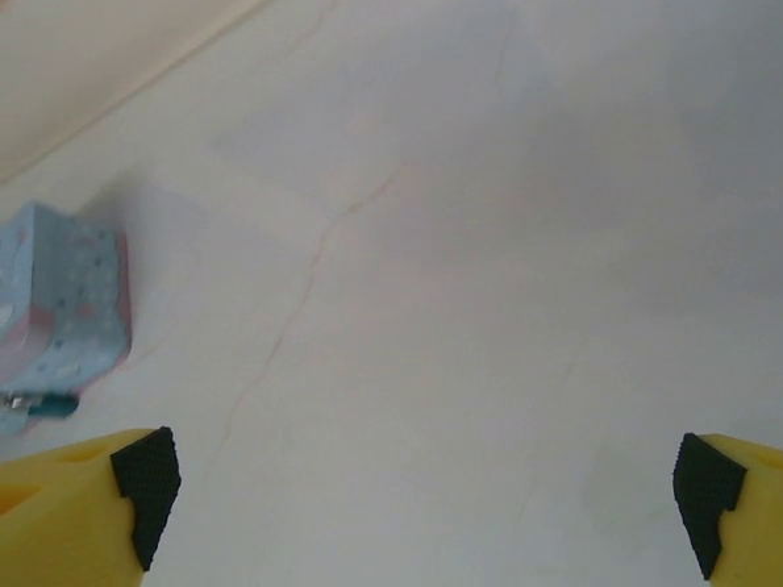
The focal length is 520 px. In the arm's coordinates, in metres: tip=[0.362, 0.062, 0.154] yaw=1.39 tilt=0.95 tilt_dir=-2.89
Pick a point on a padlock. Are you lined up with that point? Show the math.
Padlock: pixel (50, 406)
Where the gripper would land if lowered vertically: (601, 461)
Error right in the picture ≈ -0.417 m
Error up in the picture ≈ 0.039 m
Picture right, in the arm's axes = (cos(yaw), sin(yaw)) = (cos(1.39), sin(1.39)) = (0.180, 0.984)
Picture up, in the arm's axes = (-sin(yaw), cos(yaw)) = (-0.984, 0.180)
Move = error right * picture right + error up * picture up = -0.417 * (0.180, 0.984) + 0.039 * (-0.984, 0.180) = (-0.113, -0.403) m
New position = tip + move = (0.362, 0.062) + (-0.113, -0.403) = (0.249, -0.341) m
Distance to move = sqrt((-0.113)^2 + (-0.403)^2) = 0.419 m
Lined up (within 0.02 m)? 0.419 >= 0.02, so no
